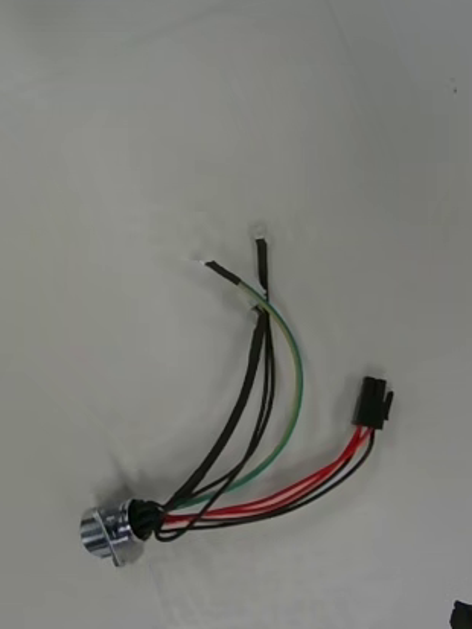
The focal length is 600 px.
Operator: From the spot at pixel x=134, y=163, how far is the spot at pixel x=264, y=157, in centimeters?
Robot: About 7.1 centimeters.
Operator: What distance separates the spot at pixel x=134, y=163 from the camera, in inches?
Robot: 13.1 inches or so.
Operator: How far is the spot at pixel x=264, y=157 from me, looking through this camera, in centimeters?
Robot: Roughly 32.8 centimeters.
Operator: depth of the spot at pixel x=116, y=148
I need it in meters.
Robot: About 0.334 meters.
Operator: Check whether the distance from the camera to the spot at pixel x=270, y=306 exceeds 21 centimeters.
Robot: yes
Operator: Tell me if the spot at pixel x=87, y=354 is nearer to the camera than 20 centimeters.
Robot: no
